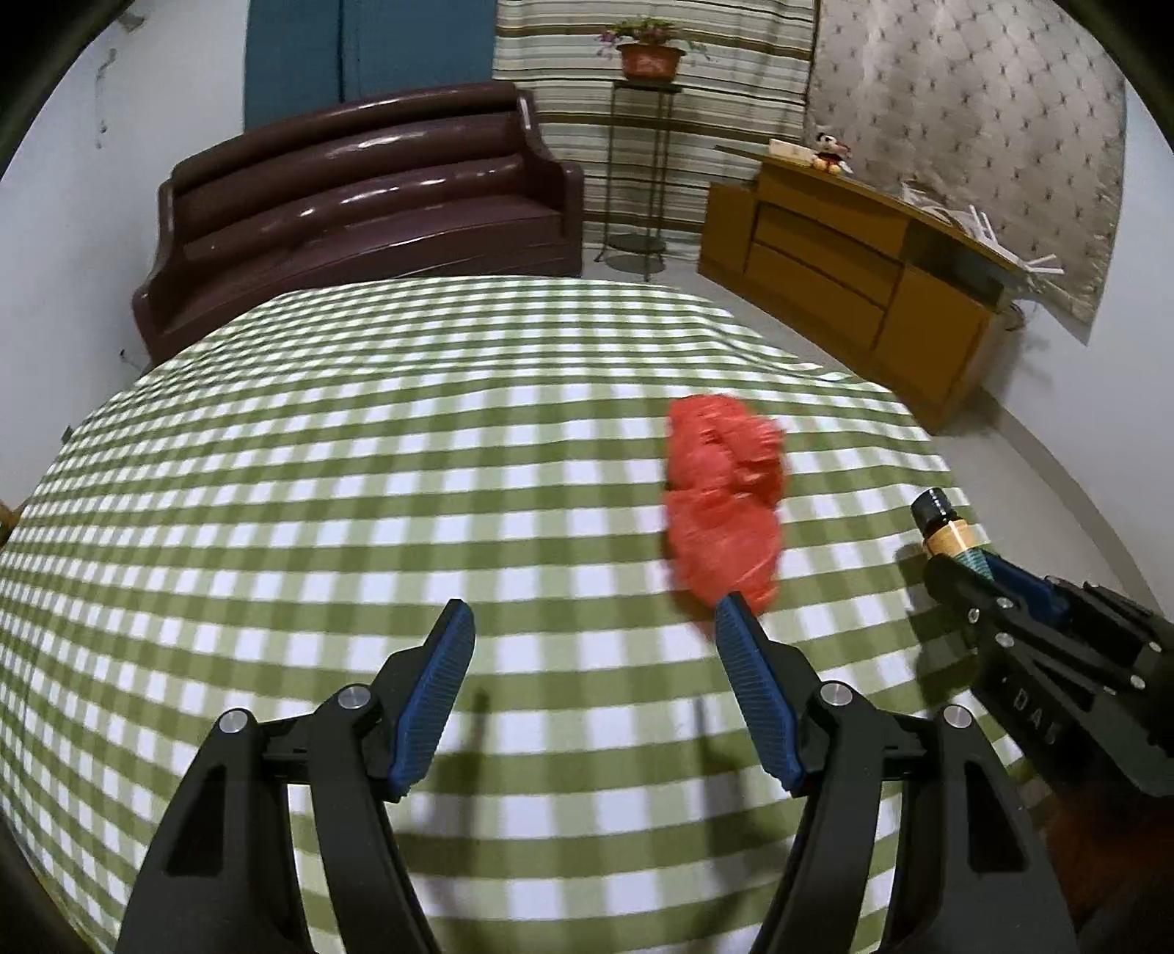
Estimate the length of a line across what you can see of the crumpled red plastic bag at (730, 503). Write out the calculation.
Physical size: about 4.3 cm
Edge pixels: (664, 501), (779, 506)
Apparent size = sqrt((779 - 664)^2 + (506 - 501)^2) = 115 px
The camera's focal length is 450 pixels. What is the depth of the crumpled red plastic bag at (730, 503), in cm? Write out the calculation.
Depth = focal length * physical size / apparent size = 450 * 4.3 / 115 = 16.8 cm
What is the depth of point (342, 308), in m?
0.374
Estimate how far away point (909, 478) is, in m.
0.205
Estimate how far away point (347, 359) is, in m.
0.292
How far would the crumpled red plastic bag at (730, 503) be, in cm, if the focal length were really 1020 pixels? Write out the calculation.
Depth = focal length * physical size / apparent size = 1020 * 4.3 / 115 = 38.1 cm
